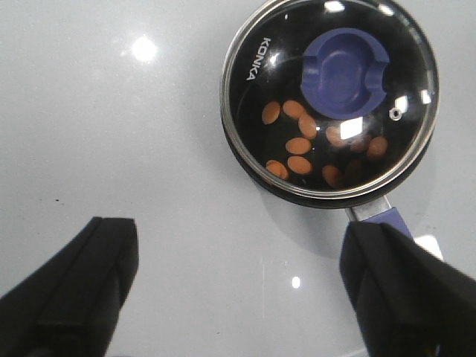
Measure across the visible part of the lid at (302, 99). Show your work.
Physical size ≈ 17.1 cm
Edge pixels: (222, 99), (437, 99)
Size in pixels = 437 - 222 = 215 px
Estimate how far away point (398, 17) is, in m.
0.30
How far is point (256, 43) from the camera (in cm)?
30.6
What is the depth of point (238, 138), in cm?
29.5
